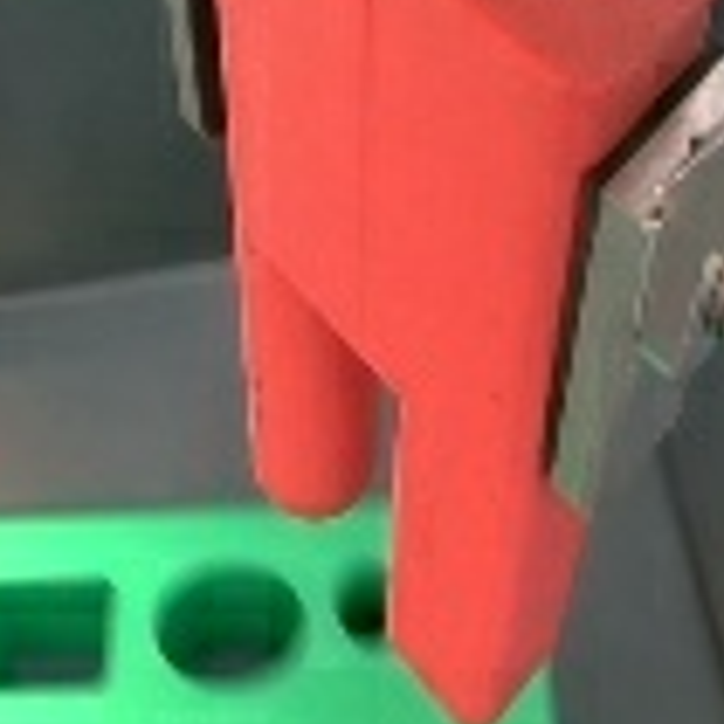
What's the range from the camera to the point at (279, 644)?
Approximately 43.7 cm
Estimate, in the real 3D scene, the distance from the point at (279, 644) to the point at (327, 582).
Approximately 4.6 cm
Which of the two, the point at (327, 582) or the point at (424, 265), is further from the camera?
The point at (327, 582)
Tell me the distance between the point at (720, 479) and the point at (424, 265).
Approximately 36.6 cm
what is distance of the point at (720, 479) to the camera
Approximately 45.8 cm
